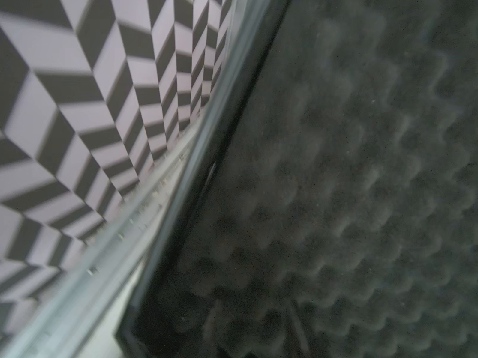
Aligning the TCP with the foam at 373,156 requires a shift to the right.
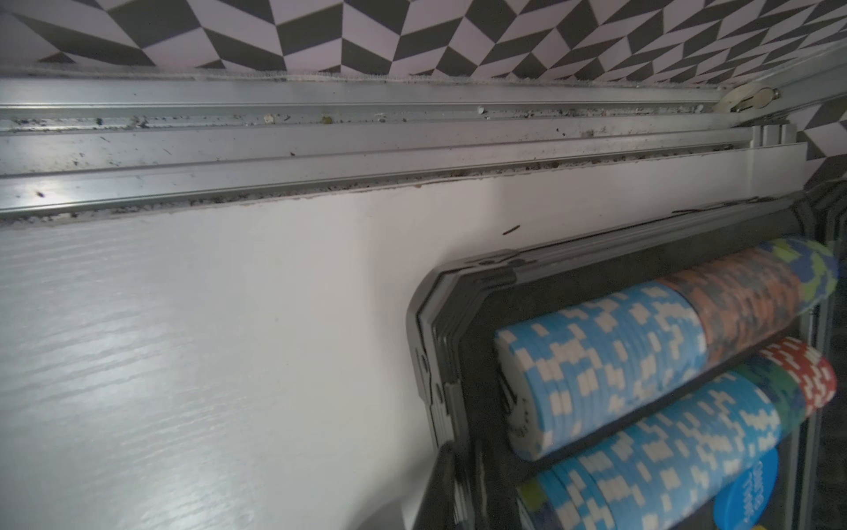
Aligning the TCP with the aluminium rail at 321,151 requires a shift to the left.
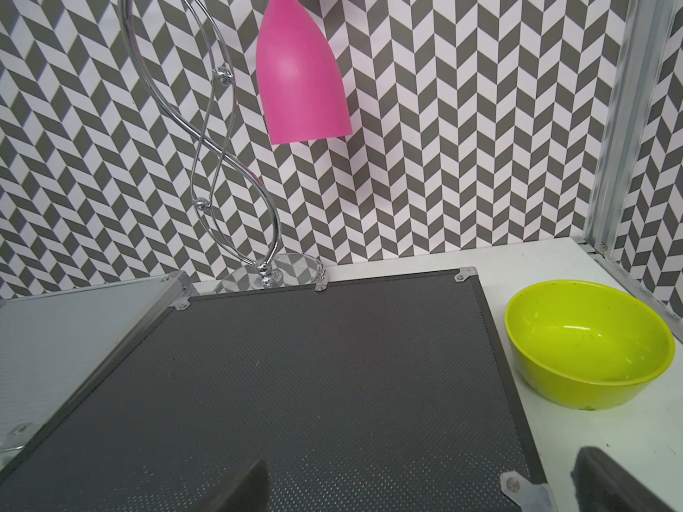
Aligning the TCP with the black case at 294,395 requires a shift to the left.
